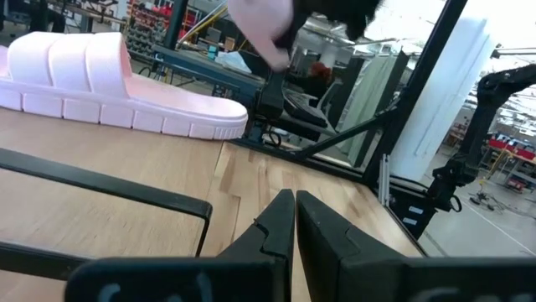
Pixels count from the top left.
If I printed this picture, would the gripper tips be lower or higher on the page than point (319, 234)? higher
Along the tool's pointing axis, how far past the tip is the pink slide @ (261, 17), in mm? ~330 mm
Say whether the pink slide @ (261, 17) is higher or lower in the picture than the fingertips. higher
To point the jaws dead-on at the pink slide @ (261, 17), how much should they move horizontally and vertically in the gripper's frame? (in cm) 2.4 cm to the left; 10.7 cm up
